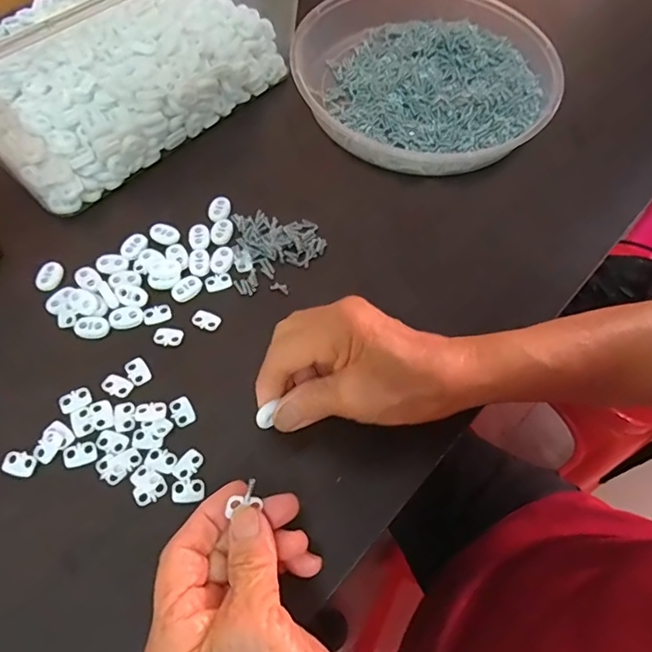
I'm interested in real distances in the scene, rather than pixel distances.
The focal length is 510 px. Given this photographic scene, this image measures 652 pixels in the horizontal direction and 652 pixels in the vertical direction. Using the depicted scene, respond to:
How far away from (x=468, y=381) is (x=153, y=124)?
1.027ft

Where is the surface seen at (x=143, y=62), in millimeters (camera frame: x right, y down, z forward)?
(-144, -208, 408)

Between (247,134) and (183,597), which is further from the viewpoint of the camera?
(247,134)

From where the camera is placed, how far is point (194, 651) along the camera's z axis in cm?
21.0

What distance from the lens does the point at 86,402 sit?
330mm

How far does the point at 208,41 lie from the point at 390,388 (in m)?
0.341

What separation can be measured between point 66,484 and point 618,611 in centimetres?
30.4

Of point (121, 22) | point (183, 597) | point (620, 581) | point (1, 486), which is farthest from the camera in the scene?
point (121, 22)

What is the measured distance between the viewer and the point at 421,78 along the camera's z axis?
465 millimetres

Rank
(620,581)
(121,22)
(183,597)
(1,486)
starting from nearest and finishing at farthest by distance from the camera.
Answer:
1. (183,597)
2. (620,581)
3. (1,486)
4. (121,22)

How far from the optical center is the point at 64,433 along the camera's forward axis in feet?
1.048

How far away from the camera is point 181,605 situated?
22.1cm

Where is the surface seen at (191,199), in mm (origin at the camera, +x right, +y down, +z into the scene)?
(-106, -100, 407)

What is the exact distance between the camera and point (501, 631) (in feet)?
0.974

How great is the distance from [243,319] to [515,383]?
185 mm

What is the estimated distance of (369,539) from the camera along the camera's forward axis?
0.969 ft

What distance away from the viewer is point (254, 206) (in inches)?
16.13

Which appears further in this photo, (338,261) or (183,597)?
(338,261)

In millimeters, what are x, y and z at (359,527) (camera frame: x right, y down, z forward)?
(19, 117, 298)

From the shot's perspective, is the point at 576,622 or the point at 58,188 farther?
the point at 58,188

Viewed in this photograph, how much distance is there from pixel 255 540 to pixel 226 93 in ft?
1.189

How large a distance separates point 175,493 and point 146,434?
41mm

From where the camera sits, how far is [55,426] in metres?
0.322
